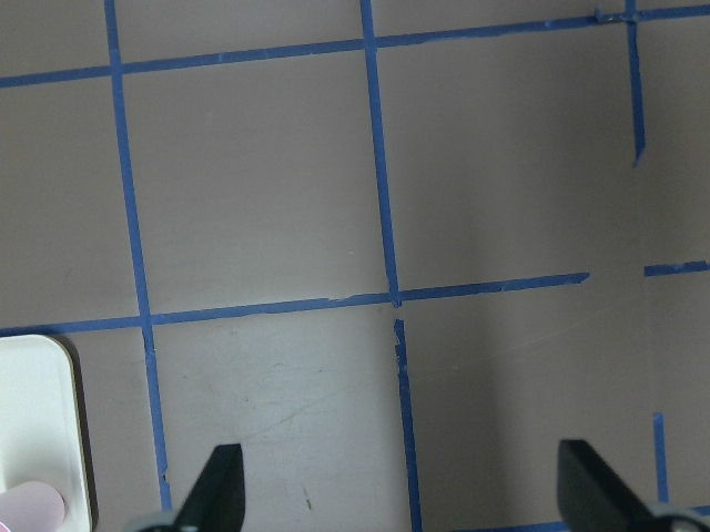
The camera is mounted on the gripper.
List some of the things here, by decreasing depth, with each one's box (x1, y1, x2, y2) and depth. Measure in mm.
1. white tray: [0, 336, 92, 532]; 492 mm
2. pale pink cylinder: [0, 481, 65, 532]; 463 mm

